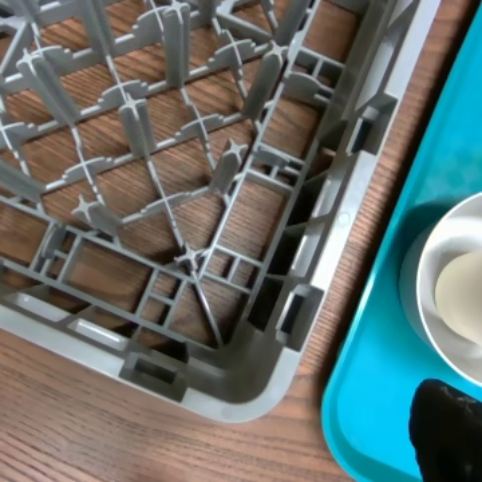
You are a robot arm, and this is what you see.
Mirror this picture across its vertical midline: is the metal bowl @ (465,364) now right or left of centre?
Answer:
Left
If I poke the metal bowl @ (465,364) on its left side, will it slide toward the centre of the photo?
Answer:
No
